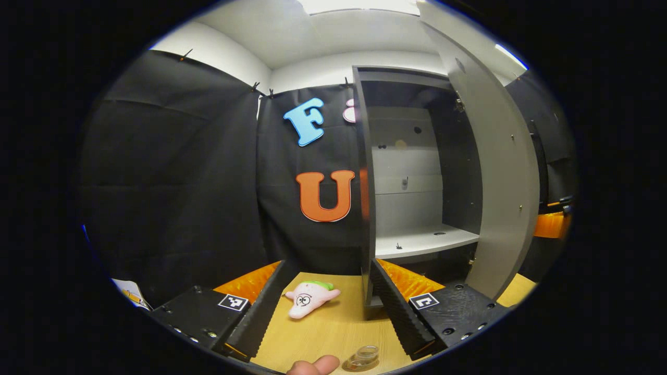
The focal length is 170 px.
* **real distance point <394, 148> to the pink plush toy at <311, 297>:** 69.9 centimeters
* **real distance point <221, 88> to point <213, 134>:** 32.0 centimeters
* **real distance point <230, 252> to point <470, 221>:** 101.3 centimeters
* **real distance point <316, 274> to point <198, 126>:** 103.3 centimeters
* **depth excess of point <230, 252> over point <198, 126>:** 12.8 centimeters
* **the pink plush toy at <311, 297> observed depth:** 46.2 centimeters
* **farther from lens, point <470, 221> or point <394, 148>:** point <394, 148>
